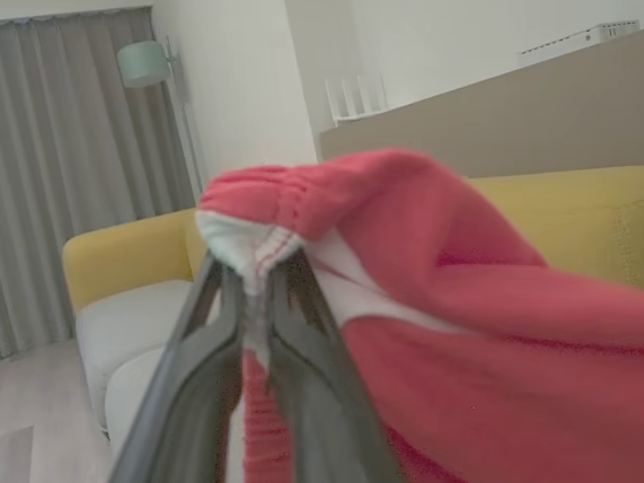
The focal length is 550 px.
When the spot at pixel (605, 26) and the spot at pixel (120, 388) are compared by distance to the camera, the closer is the spot at pixel (605, 26).
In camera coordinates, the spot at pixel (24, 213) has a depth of 3.21 m.
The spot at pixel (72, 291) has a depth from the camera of 2.65 m.
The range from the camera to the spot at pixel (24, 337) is 3.22 m.
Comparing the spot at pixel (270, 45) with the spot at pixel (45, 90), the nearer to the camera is the spot at pixel (270, 45).
